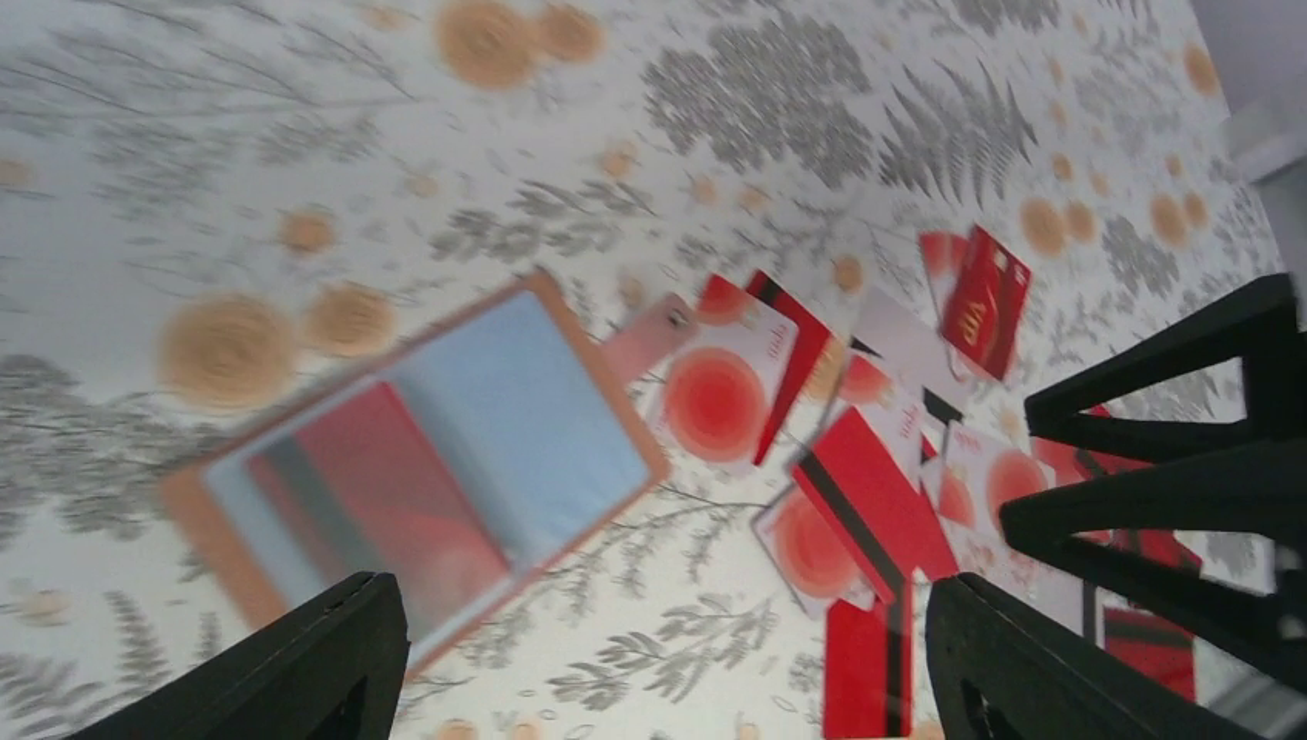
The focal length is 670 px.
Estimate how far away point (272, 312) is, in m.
0.244
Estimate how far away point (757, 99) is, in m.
0.357
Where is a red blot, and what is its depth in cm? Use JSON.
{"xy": [714, 404], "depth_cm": 31.1}
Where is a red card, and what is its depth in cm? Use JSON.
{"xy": [987, 304], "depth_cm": 39.9}
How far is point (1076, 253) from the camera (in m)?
0.446
